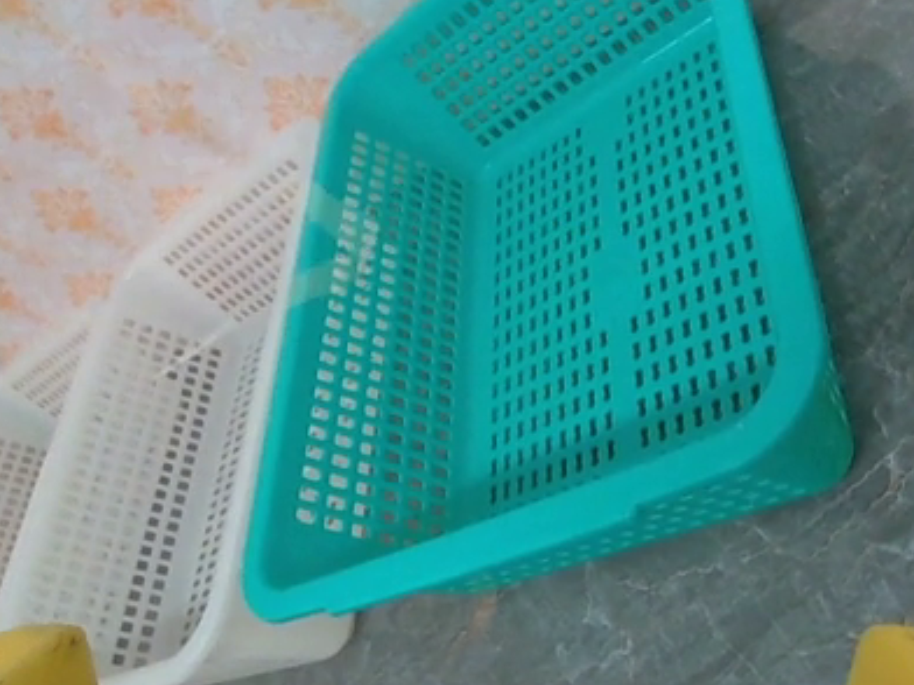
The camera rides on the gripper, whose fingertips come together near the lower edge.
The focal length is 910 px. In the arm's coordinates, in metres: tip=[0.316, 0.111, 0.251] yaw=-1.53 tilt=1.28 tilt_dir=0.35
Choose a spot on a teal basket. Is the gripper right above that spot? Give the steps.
Teal basket: at (530, 241)
Going straight down, the gripper lands: below the picture
Offset right in the picture ≈ -0.168 m
Offset up in the picture ≈ 0.337 m
Picture right, in the arm's axes = (cos(yaw), sin(yaw)) = (cos(-1.53), sin(-1.53)) = (0.041, -0.999)
Picture up, in the arm's axes = (-sin(yaw), cos(yaw)) = (0.999, 0.041)
Move = offset right × picture right + offset up × picture up = -0.168 × (0.041, -0.999) + 0.337 × (0.999, 0.041) = (0.330, 0.182) m
New position = tip + move = (0.316, 0.111) + (0.330, 0.182) = (0.646, 0.293) m
Distance to move = √(0.330² + 0.182²) = 0.377 m
Lined up (within 0.02 m)? 0.377 ≥ 0.02, so no
